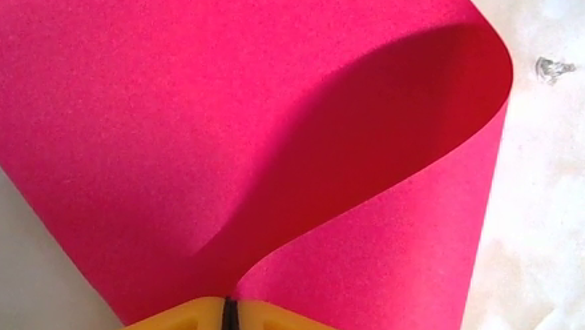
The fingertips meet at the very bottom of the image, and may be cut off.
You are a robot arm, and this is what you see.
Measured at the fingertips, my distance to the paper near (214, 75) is 5 centimeters.
